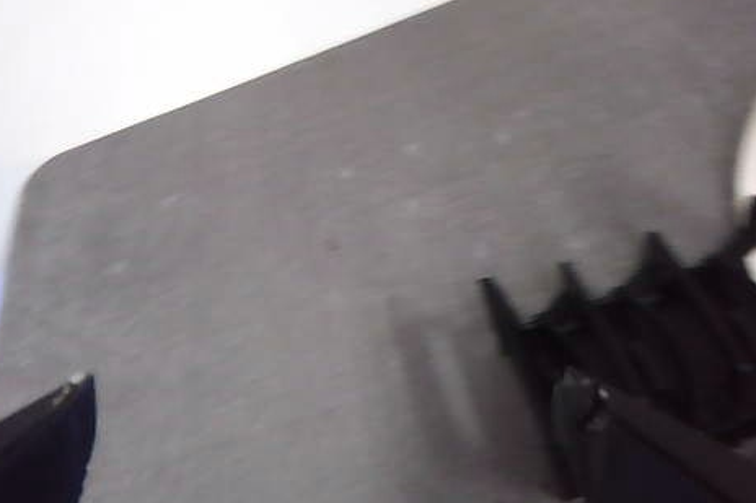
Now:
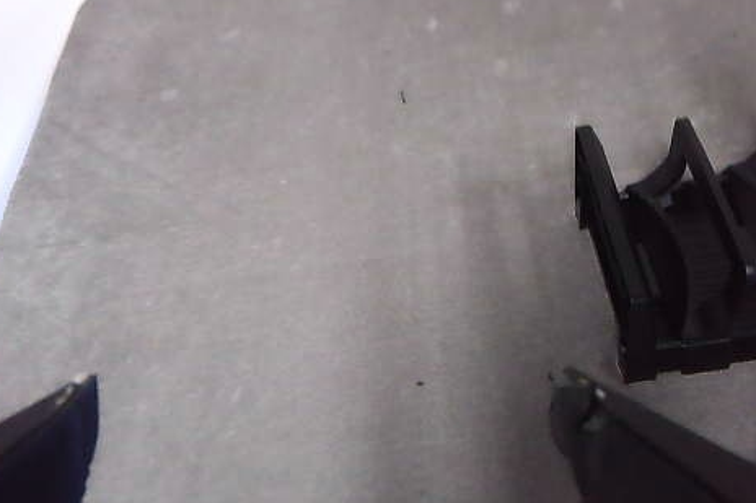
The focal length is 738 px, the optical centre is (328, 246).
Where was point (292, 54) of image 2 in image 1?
[227, 214]
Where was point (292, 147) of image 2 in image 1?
[239, 307]
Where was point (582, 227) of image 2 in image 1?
[503, 355]
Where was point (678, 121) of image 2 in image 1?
[564, 264]
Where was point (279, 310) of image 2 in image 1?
[250, 472]
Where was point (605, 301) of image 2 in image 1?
[534, 423]
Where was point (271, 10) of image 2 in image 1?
[201, 173]
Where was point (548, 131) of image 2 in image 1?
[461, 264]
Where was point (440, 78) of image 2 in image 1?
[362, 224]
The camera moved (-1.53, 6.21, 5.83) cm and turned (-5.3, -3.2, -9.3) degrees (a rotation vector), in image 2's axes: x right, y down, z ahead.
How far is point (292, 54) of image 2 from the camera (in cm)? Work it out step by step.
Match in image 1: (227, 214)
Lens distortion: small
Corrected for the turn = (227, 214) rotated by (5.3, 3.2, 9.3) degrees = (280, 133)
Disparity in y = 133 − 54 = 79 px
Pixels from centre = 133 − 246 = -113 px
Depth = (focal length × move down − pixels from centre × move ahead) / disparity = (738 × 6.21 − (-113) × 5.83) / 79 = (4582.98 − (-658.79)) / 79 = 5241.77 / 79 = 66.4 cm
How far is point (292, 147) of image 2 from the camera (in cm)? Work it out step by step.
Match in image 1: (239, 307)
Lens distortion: small
Corrected for the turn = (239, 307) rotated by (5.3, 3.2, 9.3) degrees = (278, 227)
Disparity in y = 227 − 147 = 80 px
Pixels from centre = 227 − 246 = -19 px
Depth = (focal length × move down − pixels from centre × move ahead) / disparity = (738 × 6.21 − (-19) × 5.83) / 80 = (4582.98 − (-110.77)) / 80 = 4693.75 / 80 = 58.7 cm
